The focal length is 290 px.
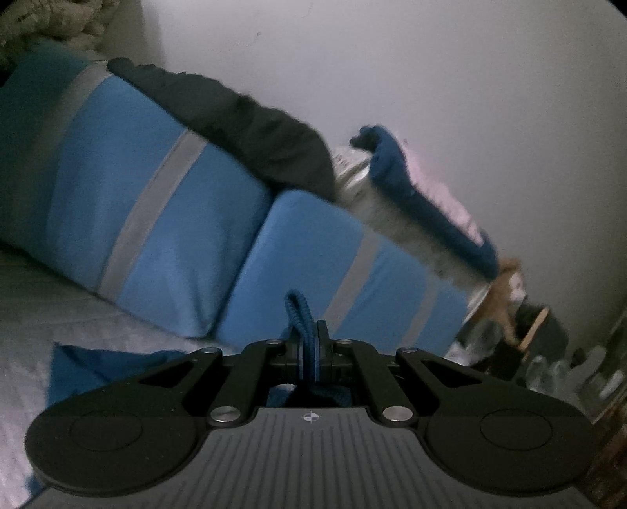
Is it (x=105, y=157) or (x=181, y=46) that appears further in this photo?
(x=181, y=46)

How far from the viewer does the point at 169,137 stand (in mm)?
358

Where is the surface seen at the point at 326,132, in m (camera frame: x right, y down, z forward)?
(0.039, -0.338, 0.706)

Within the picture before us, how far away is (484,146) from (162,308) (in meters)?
0.998

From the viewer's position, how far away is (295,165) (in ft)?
1.644

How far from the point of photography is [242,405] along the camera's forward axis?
0.062 m

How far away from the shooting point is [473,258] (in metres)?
0.701

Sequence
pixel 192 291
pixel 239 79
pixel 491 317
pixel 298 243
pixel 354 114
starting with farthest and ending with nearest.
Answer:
1. pixel 491 317
2. pixel 354 114
3. pixel 239 79
4. pixel 298 243
5. pixel 192 291

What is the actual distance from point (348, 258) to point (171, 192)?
32.6 centimetres

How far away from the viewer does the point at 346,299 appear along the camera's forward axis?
0.547m

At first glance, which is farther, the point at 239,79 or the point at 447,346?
the point at 447,346

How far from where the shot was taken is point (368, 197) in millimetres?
620

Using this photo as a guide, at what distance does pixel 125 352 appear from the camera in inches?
13.30

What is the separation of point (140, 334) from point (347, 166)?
517 mm

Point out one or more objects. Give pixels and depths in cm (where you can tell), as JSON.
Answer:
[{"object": "dark blue garment", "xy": [300, 309]}, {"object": "black cloth", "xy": [251, 129], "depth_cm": 45.8}, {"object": "white wall", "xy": [431, 78], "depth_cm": 65.9}]

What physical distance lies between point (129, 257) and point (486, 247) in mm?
822

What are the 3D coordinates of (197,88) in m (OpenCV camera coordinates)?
(-0.199, -0.301, 0.412)

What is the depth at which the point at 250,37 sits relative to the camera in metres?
0.549
